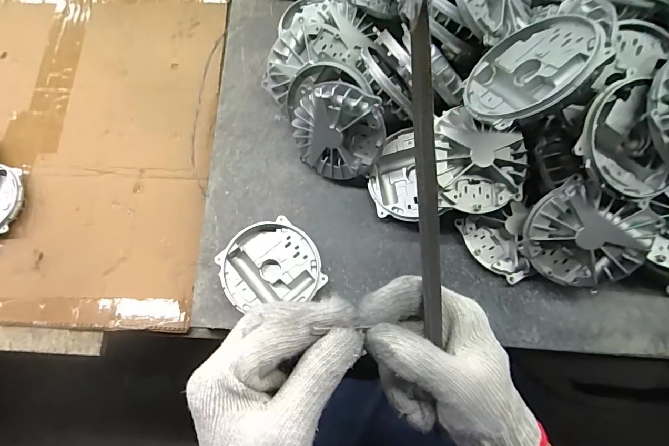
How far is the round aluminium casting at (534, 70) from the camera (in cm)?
34.3
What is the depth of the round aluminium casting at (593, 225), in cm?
39.0
